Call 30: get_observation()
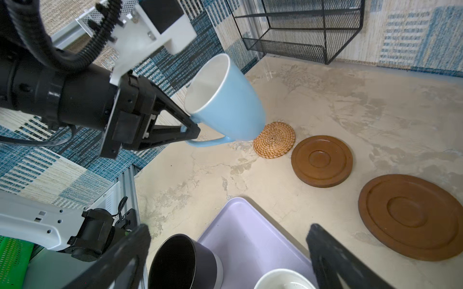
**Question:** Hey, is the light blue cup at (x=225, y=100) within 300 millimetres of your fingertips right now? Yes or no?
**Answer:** yes

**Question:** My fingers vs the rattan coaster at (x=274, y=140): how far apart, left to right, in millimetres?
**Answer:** right 121 millimetres

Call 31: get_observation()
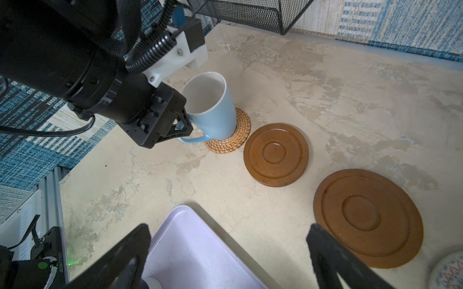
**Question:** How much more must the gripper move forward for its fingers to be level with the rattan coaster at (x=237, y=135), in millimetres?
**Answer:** about 237 millimetres

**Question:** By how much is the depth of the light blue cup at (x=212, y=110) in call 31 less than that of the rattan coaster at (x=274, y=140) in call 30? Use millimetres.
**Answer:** 169 millimetres

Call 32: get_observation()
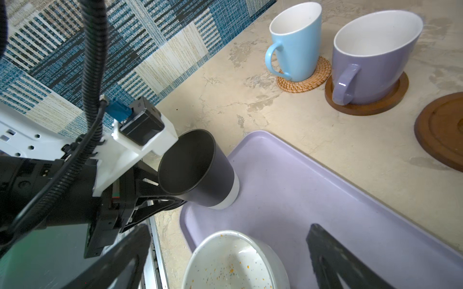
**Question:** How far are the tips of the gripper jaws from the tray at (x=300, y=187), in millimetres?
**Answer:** about 181 millimetres

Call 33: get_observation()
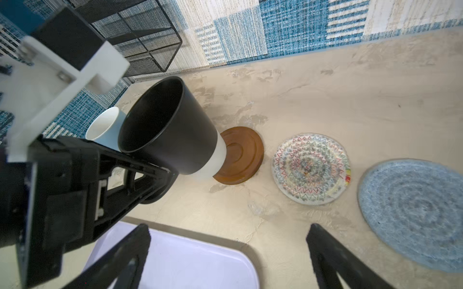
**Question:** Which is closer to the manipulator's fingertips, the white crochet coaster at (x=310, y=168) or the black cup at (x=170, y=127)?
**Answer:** the black cup

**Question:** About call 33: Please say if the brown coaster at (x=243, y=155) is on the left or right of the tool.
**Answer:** right

